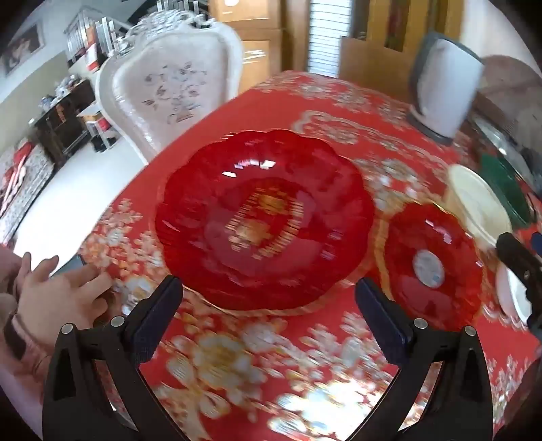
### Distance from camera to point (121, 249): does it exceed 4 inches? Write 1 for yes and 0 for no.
1

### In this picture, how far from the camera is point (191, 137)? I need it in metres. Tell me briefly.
The depth of point (191, 137) is 0.315 metres.

